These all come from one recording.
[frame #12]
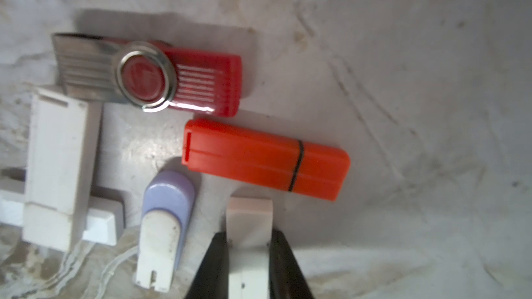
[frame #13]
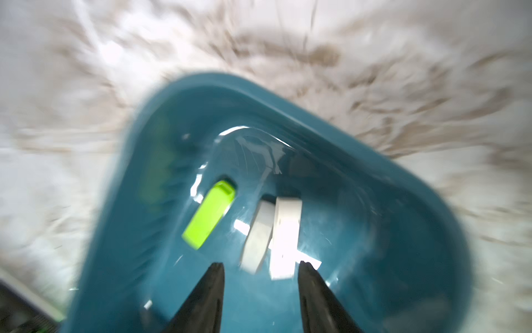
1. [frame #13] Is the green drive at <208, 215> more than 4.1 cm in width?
Nope
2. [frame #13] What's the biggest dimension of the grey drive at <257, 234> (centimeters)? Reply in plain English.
I'd put the grey drive at <257, 234> at 5.8 cm.
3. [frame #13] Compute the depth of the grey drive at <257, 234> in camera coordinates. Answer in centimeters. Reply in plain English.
About 14.4 cm.
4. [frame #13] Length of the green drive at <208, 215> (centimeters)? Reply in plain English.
close to 6.2 cm
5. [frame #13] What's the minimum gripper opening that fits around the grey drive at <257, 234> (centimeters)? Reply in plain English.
Approximately 1.8 cm.
